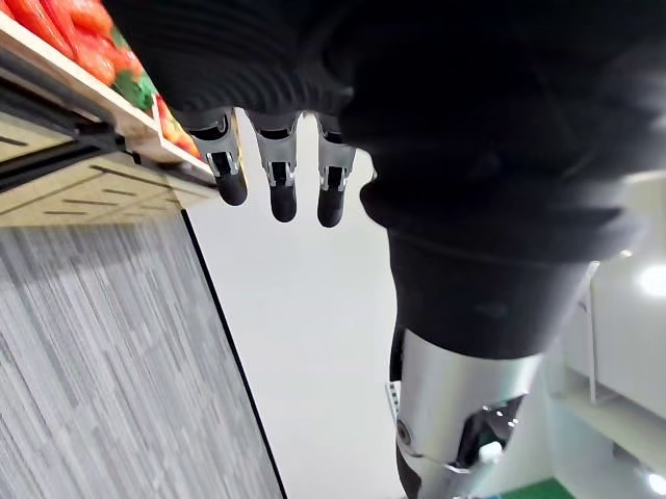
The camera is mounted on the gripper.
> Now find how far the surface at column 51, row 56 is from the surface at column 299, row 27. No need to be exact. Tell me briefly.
~377 mm
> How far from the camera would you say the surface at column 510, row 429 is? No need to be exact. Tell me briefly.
Looks like 64 mm.
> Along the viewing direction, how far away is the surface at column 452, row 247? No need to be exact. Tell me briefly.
The depth is 52 mm.
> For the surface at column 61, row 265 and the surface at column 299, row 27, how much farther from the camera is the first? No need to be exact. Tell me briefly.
Close to 989 mm.
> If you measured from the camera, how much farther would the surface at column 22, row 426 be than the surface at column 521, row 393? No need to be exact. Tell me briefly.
Just about 706 mm.
